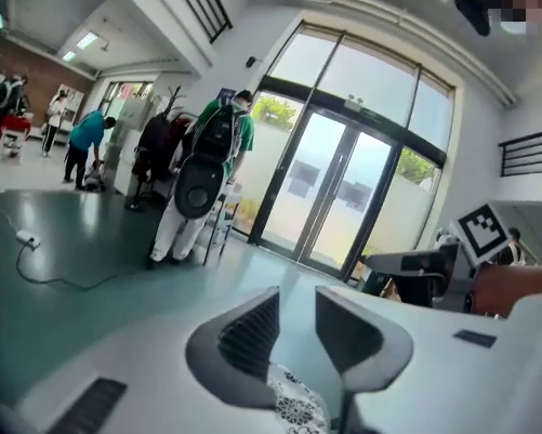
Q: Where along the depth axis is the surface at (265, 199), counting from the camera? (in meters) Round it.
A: Somewhere near 2.49 meters.
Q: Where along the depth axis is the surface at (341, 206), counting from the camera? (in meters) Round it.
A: Somewhere near 2.28 meters.
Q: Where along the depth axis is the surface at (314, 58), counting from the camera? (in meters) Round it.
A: Somewhere near 2.11 meters.
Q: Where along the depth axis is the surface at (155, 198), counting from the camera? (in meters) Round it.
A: Somewhere near 2.54 meters.
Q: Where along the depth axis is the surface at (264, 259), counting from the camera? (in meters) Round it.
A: Somewhere near 2.24 meters.
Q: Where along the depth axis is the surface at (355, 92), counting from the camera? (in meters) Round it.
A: Somewhere near 2.02 meters.
